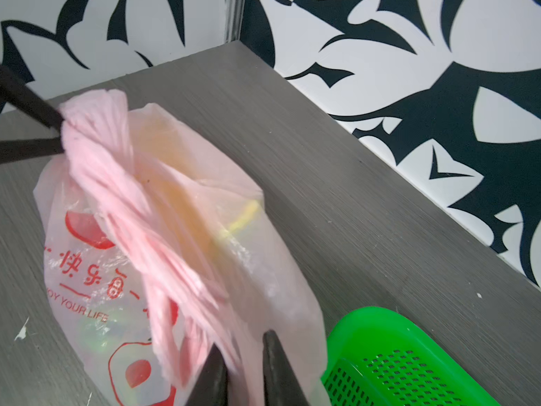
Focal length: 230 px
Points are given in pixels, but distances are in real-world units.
The distance separating the point at 6,296 and the point at 515,384 is roughly 658 millimetres.
The distance separating the point at 409,80 and the point at 482,87 is roughly 104 millimetres.
The distance separating the point at 481,361 and the point at 335,60 is roughly 550 millimetres.
Measured from the camera, the point at 421,125 is 484 millimetres away.
The distance from the camera to the point at 515,384 is 355 millimetres.
Judging by eye, the point at 335,60 is 530 millimetres from the camera.
The estimated depth of the point at 6,296 from the camera is 233 millimetres.
Weighing the point at 409,80 against the point at 481,361 for camera distance, the nearer is the point at 481,361.
